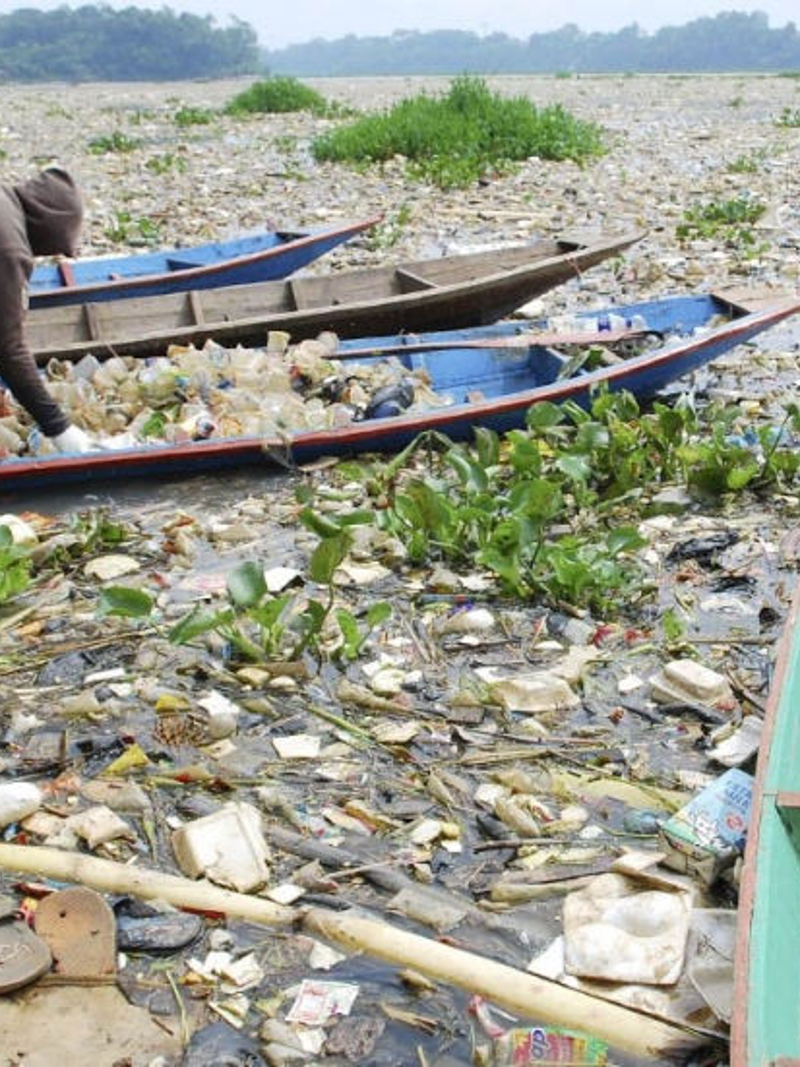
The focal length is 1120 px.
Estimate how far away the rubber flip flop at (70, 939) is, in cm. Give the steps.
Edges: (75, 886), (75, 980)
Actual size ~ 22.2 cm
Apparent size = 980 - 886 = 94 px
Distance = focal length * actual size / apparent size = 1120 * 22.2 / 94 = 264.5 cm
